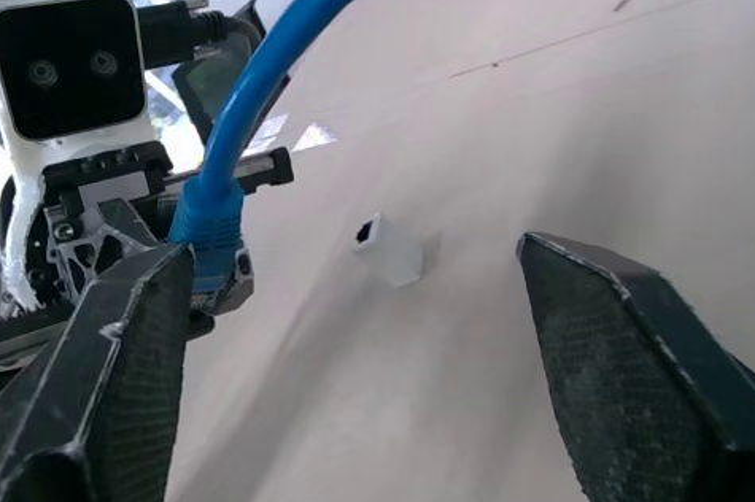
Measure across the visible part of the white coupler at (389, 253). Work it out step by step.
Actual size ≈ 2.6 cm
Opposite edges: (374, 274), (406, 231)
Size in the image = √((406 - 374)² + (274 - 231)²) = 54 px
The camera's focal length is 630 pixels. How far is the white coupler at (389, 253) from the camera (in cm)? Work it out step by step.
Depth = focal length × actual size / size in the image = 630 × 2.6 / 54 = 30.3 cm
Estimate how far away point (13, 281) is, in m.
0.207
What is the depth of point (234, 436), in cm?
33.4
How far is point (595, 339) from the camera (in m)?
0.078
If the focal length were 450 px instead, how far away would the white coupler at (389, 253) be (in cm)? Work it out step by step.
Depth = focal length × actual size / size in the image = 450 × 2.6 / 54 = 21.7 cm
